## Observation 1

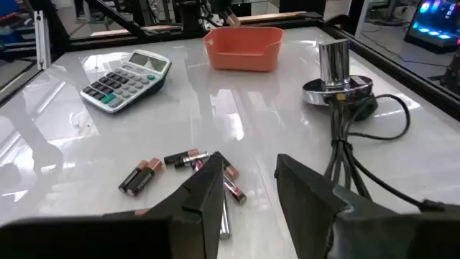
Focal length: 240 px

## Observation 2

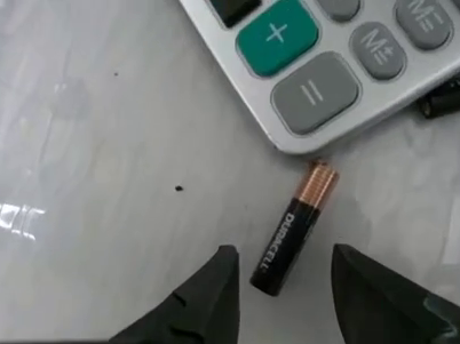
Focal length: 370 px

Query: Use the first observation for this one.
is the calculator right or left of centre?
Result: left
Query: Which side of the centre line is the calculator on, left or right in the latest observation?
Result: right
